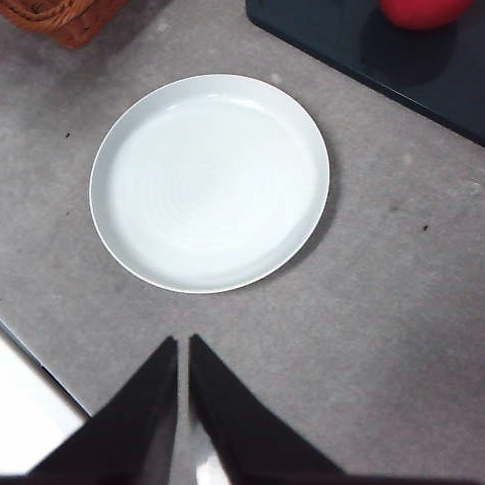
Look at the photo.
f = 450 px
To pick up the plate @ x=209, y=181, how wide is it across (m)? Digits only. 0.18
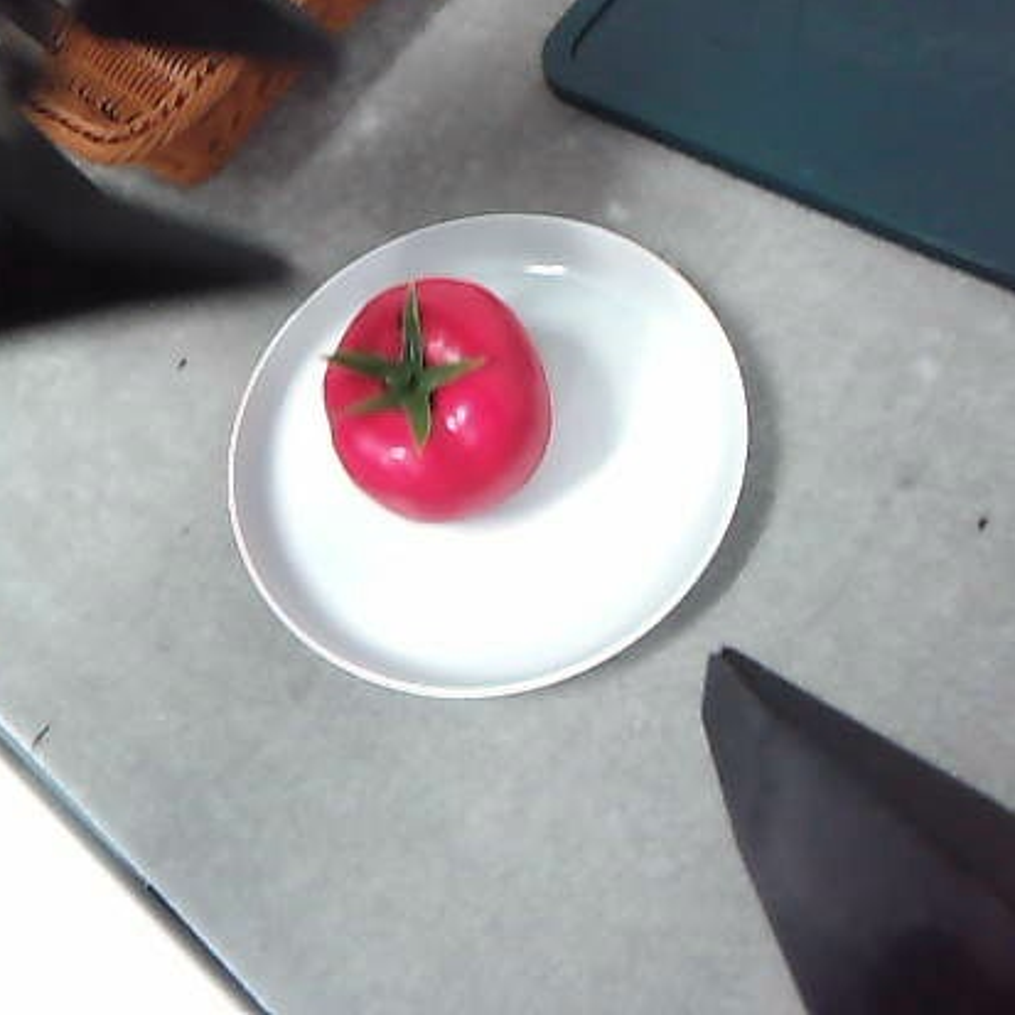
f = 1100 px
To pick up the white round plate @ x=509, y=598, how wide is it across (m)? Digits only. 0.19
